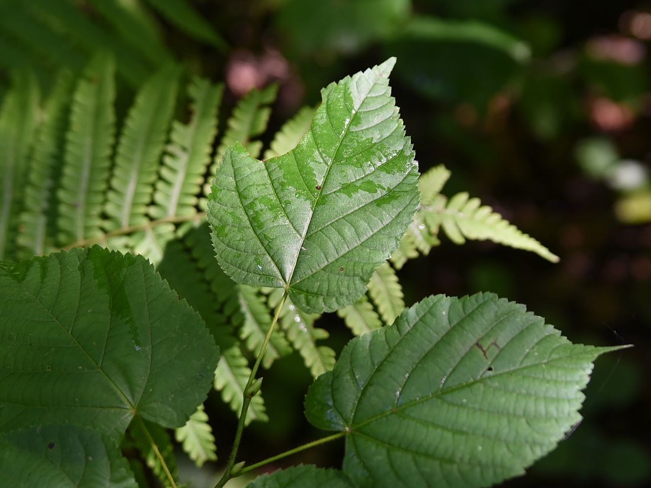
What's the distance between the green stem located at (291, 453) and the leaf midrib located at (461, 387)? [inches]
2in

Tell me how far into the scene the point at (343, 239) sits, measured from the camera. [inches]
8in

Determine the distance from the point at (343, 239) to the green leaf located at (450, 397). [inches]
2in

